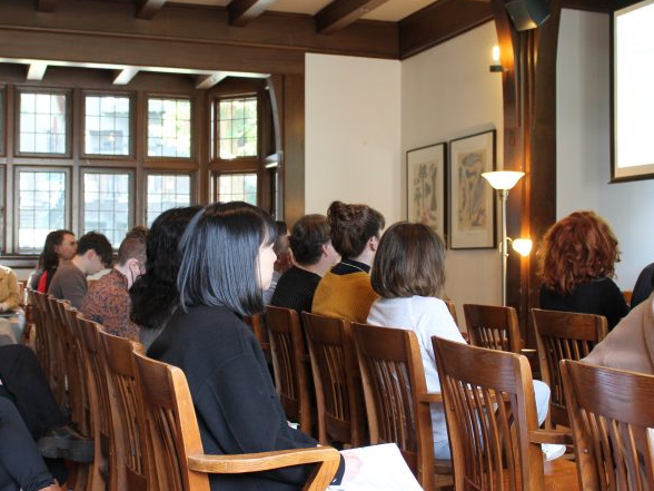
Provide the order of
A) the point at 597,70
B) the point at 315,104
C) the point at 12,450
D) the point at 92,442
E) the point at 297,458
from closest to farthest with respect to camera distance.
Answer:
the point at 297,458 → the point at 12,450 → the point at 92,442 → the point at 597,70 → the point at 315,104

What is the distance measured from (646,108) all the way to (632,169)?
0.44m

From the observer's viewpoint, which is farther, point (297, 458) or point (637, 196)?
point (637, 196)

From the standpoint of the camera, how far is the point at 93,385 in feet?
9.51

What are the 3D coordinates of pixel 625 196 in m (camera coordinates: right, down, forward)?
(2.37, -0.39, 7.03)

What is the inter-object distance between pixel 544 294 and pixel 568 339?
60 centimetres

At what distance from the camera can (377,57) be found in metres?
8.77

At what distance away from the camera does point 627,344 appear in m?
2.03

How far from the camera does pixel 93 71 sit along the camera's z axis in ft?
33.2

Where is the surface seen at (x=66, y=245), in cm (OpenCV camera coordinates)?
(-212, 0, 700)

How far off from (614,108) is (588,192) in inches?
29.8

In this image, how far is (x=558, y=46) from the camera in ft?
22.6

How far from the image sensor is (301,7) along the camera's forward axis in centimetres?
828

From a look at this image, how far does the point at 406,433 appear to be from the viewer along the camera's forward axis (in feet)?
9.29

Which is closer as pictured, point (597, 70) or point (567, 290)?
point (567, 290)

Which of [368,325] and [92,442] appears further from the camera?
[92,442]

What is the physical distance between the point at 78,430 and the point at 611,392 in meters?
2.57

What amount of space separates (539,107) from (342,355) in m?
3.89

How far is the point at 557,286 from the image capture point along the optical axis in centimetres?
378

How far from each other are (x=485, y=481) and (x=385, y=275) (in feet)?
2.87

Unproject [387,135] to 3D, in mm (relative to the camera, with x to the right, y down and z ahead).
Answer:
(608, -1107, 8806)

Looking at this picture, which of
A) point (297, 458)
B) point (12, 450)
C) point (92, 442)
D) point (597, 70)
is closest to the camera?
point (297, 458)

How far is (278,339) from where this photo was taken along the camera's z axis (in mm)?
4038
